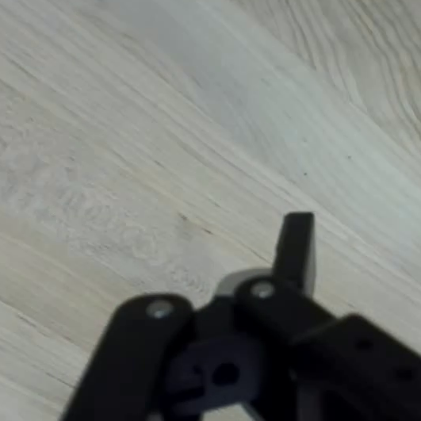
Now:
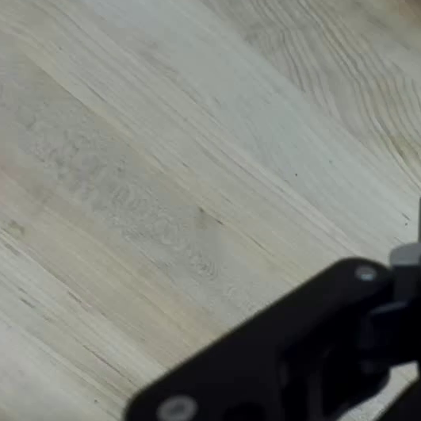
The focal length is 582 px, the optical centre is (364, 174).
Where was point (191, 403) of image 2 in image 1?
on the gripper
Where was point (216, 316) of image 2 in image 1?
hidden
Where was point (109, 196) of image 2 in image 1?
[58, 203]
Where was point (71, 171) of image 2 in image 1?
[1, 172]
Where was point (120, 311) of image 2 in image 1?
[88, 334]
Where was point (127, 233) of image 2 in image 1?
[87, 247]
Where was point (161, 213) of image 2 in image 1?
[130, 223]
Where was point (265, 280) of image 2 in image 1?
hidden
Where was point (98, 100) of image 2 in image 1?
[27, 78]
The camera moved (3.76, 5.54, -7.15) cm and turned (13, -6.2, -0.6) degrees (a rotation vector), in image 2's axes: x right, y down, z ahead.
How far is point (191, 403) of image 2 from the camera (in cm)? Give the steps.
Same point in image 1: it moves with the camera, so can't triangulate
Depth ~ 8.4 cm
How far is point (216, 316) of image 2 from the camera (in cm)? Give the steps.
Same point in image 1: hidden, so can't triangulate
Depth ~ 32.4 cm
